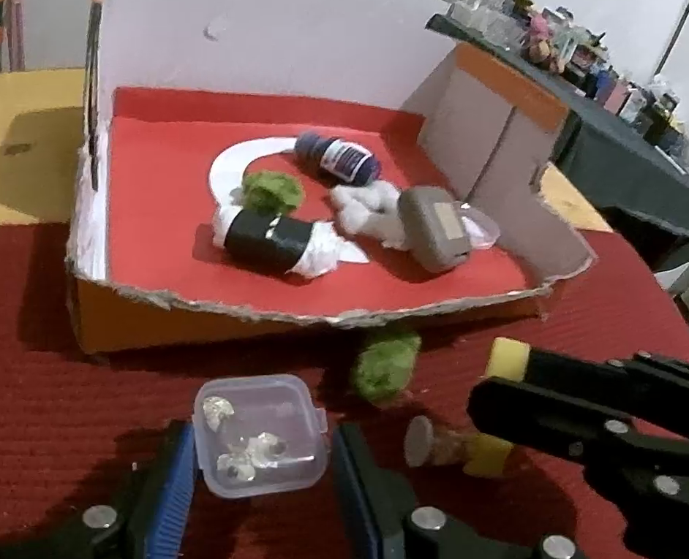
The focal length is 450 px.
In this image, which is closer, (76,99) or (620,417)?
(620,417)

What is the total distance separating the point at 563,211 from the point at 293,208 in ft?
1.163

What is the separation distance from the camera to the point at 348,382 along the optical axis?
190 millimetres

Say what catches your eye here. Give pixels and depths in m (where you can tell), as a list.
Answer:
- green fuzzy ball [383,364]: 0.177 m
- cardboard tray [300,317]
- small clear plastic box [260,435]

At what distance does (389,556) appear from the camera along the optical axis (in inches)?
2.74

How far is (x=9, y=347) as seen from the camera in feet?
0.469

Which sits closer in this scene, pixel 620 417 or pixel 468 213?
pixel 620 417

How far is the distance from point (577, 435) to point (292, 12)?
0.304 meters

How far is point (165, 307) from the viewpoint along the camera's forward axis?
13.2 cm

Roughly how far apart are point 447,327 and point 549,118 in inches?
6.38

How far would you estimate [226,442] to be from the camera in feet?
0.355

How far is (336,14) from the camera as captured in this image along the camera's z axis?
29.1 cm

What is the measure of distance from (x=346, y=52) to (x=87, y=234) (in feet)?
0.791

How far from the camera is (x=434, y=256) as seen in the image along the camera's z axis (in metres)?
0.237

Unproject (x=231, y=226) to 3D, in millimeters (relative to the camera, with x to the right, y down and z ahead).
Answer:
(-51, -25, 198)

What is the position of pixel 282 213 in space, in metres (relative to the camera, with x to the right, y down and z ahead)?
(-0.032, -0.035, 0.236)

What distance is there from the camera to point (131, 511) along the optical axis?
7.1 centimetres

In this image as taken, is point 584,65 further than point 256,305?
Yes
